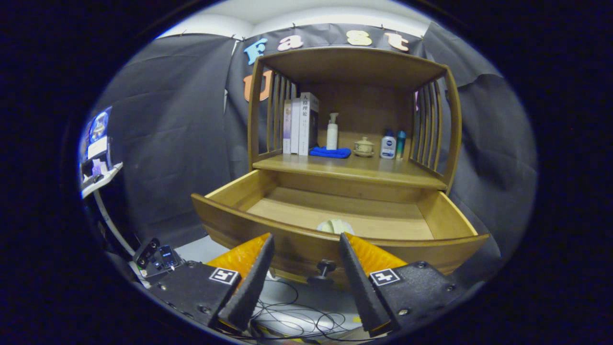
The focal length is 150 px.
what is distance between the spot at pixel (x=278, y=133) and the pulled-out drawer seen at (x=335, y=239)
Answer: 49.8 cm
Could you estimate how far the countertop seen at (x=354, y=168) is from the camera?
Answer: 38.7 cm
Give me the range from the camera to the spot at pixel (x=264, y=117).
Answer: 97.8 cm
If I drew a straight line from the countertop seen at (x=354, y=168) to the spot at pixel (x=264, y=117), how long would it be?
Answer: 86.2 cm
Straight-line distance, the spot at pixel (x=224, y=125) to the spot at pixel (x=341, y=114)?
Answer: 94.6 cm
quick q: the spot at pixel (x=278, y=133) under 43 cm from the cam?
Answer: no
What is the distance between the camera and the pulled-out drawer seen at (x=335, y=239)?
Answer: 14.3 cm
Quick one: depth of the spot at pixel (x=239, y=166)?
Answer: 115.4 cm
